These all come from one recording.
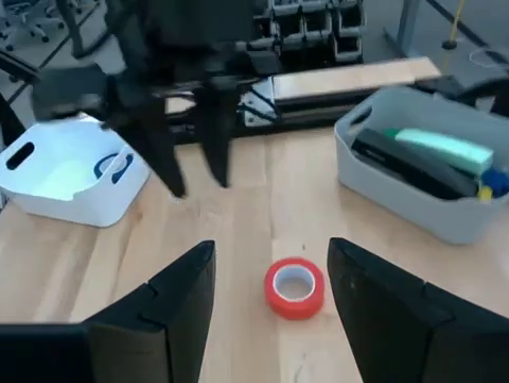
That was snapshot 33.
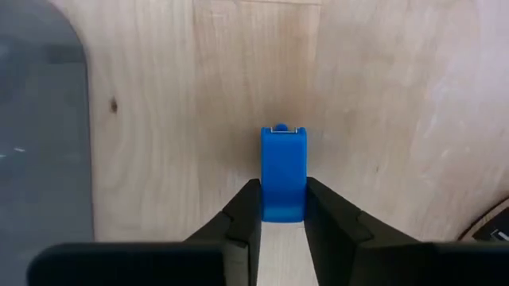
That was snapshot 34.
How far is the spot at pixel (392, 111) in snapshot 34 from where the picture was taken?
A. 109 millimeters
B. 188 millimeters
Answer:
A
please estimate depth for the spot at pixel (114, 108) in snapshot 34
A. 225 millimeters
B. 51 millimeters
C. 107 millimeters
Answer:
C
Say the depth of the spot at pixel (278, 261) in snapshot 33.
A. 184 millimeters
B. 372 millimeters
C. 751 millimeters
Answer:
B
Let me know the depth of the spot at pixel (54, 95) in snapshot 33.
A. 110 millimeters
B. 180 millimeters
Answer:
B
